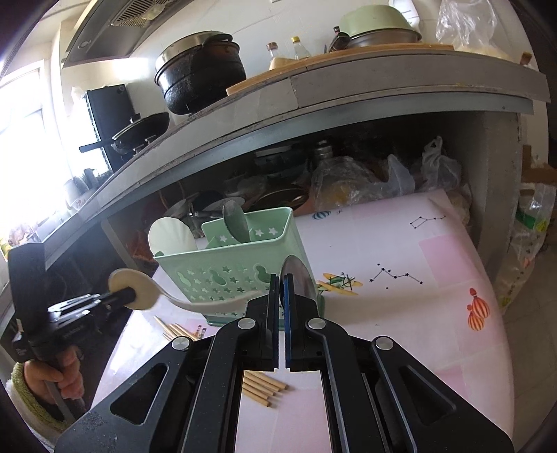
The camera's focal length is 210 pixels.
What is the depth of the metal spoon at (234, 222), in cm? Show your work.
True size ≈ 2.3 cm
Endpoints: (225, 225), (246, 219)
Size in the image = √((246 - 225)² + (225 - 219)²) = 22 px
Depth = focal length × true size / size in the image = 210 × 2.3 / 22 = 22.0 cm
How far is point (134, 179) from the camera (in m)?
0.462
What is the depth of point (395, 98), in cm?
27.3
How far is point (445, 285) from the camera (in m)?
0.207
